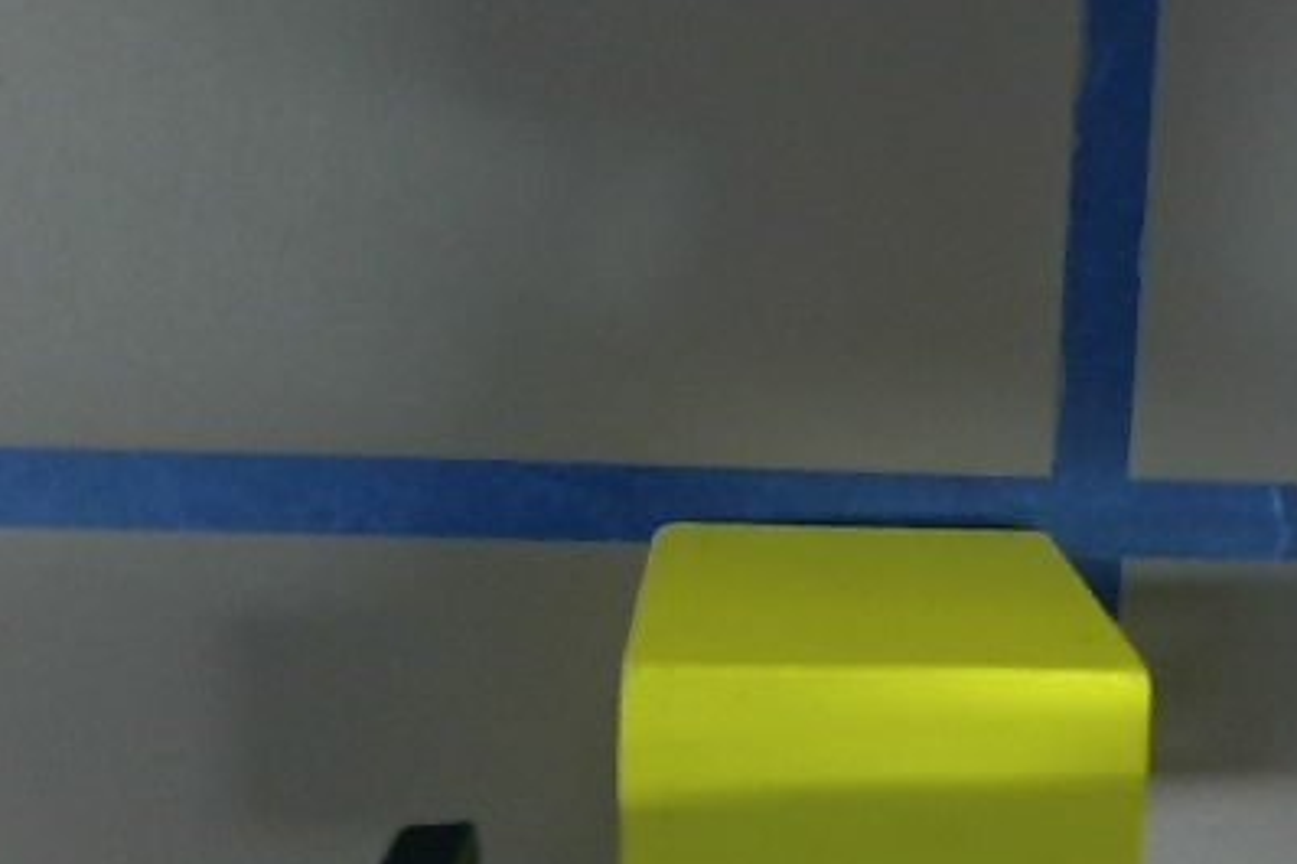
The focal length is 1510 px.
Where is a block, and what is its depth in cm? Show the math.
Location: (888, 728)
Opposite edges: (620, 805), (1142, 805)
Apparent size = 1142 - 620 = 522 px
Actual size: about 4.9 cm
Distance from the camera = focal length * actual size / apparent size = 1510 * 4.9 / 522 = 14.2 cm
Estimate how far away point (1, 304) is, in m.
0.183
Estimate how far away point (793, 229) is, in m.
0.187
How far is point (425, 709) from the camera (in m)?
0.191
